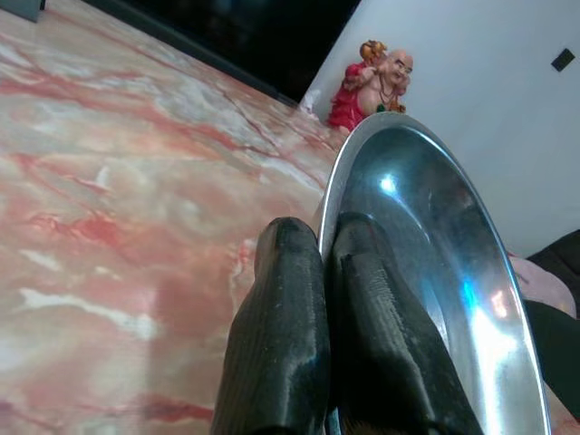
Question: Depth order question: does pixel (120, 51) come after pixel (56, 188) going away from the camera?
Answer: yes

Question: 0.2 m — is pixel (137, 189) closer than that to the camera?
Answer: no

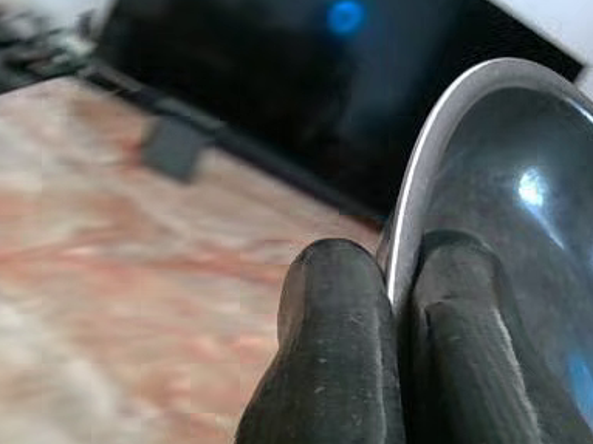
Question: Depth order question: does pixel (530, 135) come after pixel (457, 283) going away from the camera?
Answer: yes

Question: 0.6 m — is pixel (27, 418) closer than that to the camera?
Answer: yes

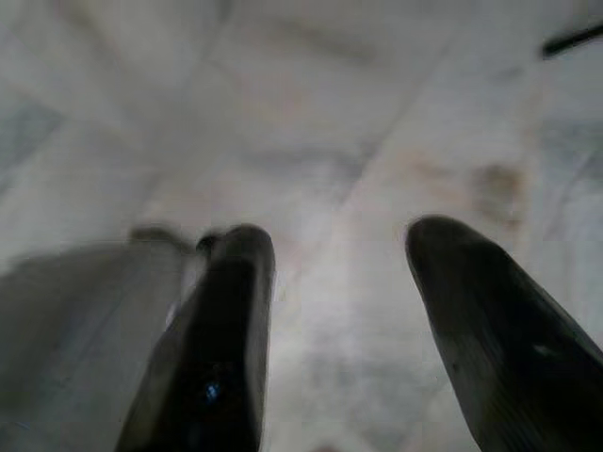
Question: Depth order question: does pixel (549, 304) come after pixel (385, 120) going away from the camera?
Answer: no

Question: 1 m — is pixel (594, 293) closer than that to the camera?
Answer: yes

